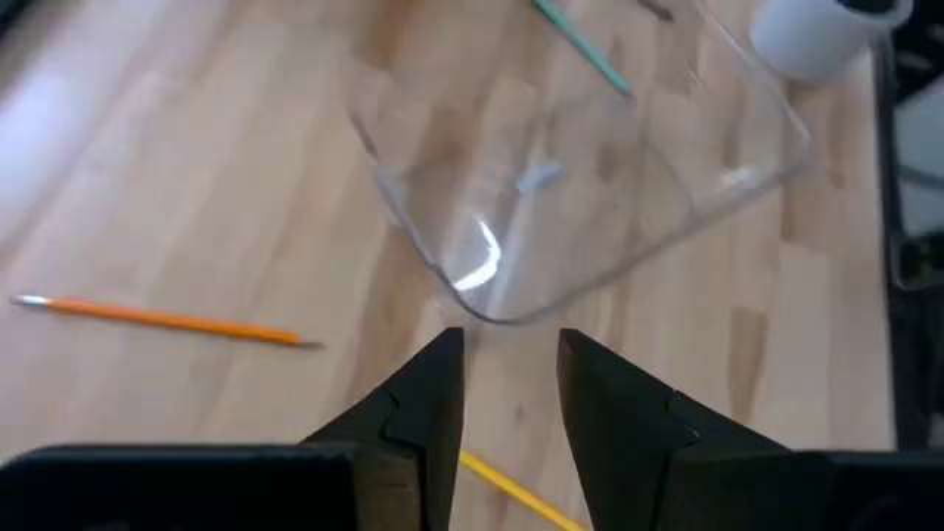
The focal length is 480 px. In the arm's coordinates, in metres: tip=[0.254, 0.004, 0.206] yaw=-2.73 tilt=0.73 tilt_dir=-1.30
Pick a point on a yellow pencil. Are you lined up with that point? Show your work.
Yellow pencil: at (525, 500)
Going straight down, the gripper lands at: (449, 421)
Offset right in the picture ~ 0.051 m
Offset up in the picture ~ -0.048 m
Picture right, in the arm's axes = (cos(yaw), sin(yaw)) = (cos(-2.73), sin(-2.73)) = (-0.916, -0.400)
Picture up, in the arm's axes = (-sin(yaw), cos(yaw)) = (0.400, -0.916)
Move = offset right * picture right + offset up * picture up = 0.051 * (-0.916, -0.400) + (-0.048) * (0.400, -0.916) = (-0.066, 0.024) m
Goal = tip + move = (0.254, 0.004) + (-0.066, 0.024) = (0.188, 0.028) m
Distance to move = sqrt((-0.066)**2 + 0.024**2) = 0.070 m
Lined up (within 0.02 m)? 0.070 >= 0.02, so no
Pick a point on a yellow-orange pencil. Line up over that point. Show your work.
Yellow-orange pencil: at (74, 307)
Going straight down, the gripper lands at: (449, 421)
Offset right in the picture ~ -0.244 m
Offset up in the picture ~ 0.065 m
Picture right, in the arm's axes = (cos(yaw), sin(yaw)) = (cos(-2.73), sin(-2.73)) = (-0.916, -0.400)
Picture up, in the arm's axes = (-sin(yaw), cos(yaw)) = (0.400, -0.916)
Move = offset right * picture right + offset up * picture up = -0.244 * (-0.916, -0.400) + 0.065 * (0.400, -0.916) = (0.250, 0.038) m
Goal = tip + move = (0.254, 0.004) + (0.250, 0.038) = (0.504, 0.042) m
Distance to move = sqrt(0.250**2 + 0.038**2) = 0.253 m
Already lined up (within 0.02 m)? 0.253 >= 0.02, so no
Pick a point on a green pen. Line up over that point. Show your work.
Green pen: at (592, 53)
Going straight down, the gripper lands at: (449, 421)
Offset right in the picture ~ 0.125 m
Offset up in the picture ~ 0.325 m
Picture right, in the arm's axes = (cos(yaw), sin(yaw)) = (cos(-2.73), sin(-2.73)) = (-0.916, -0.400)
Picture up, in the arm's axes = (-sin(yaw), cos(yaw)) = (0.400, -0.916)
Move = offset right * picture right + offset up * picture up = 0.125 * (-0.916, -0.400) + 0.325 * (0.400, -0.916) = (0.015, -0.348) m
Goal = tip + move = (0.254, 0.004) + (0.015, -0.348) = (0.269, -0.344) m
Distance to move = sqrt(0.015**2 + (-0.348)**2) = 0.348 m
Already lined up (within 0.02 m)? 0.348 >= 0.02, so no
